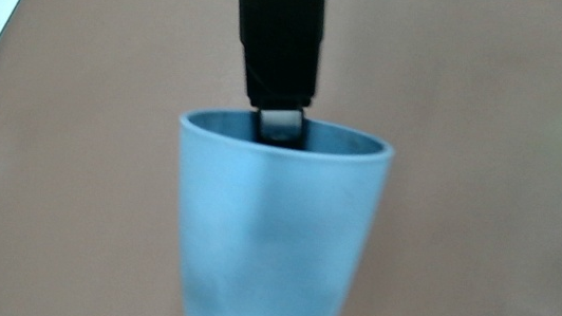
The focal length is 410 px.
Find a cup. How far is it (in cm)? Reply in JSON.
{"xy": [276, 219], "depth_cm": 20.3}
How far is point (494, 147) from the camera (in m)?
0.62
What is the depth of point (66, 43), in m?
0.64
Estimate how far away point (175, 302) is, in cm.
56.1
